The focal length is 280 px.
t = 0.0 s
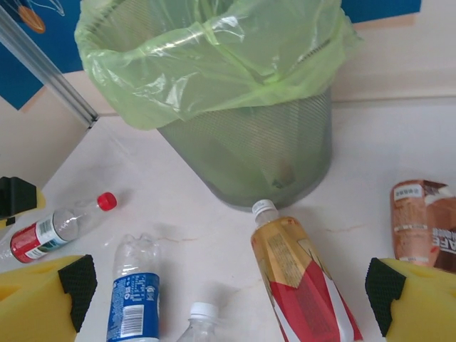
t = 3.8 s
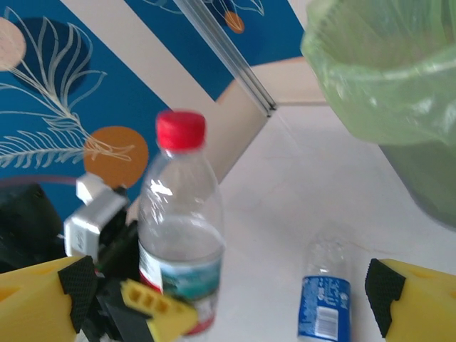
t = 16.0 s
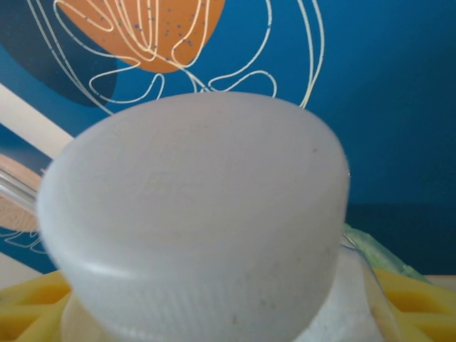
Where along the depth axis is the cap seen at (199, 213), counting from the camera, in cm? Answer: About 5.8 cm.
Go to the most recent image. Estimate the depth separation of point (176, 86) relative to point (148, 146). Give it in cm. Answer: Close to 16.7 cm.
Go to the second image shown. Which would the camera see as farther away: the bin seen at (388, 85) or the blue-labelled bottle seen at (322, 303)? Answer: The farther one is the blue-labelled bottle.
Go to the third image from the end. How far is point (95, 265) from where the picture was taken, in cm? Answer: I'd estimate 45.9 cm.
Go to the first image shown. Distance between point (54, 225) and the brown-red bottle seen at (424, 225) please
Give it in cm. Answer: Estimated: 53.0 cm.
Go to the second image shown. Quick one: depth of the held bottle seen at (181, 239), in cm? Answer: Roughly 20.3 cm.
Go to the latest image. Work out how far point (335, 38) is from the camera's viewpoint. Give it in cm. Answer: 16.2 cm from the camera.
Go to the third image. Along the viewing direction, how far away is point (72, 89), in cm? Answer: It's about 30.1 cm away.
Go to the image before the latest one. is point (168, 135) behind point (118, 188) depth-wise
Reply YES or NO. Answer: NO
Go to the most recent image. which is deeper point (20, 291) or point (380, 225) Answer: I think point (380, 225).
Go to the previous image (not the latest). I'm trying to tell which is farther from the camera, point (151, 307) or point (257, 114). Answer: I'd go with point (257, 114).
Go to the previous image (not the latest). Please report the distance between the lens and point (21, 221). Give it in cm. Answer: The camera is 24.0 cm from point (21, 221).
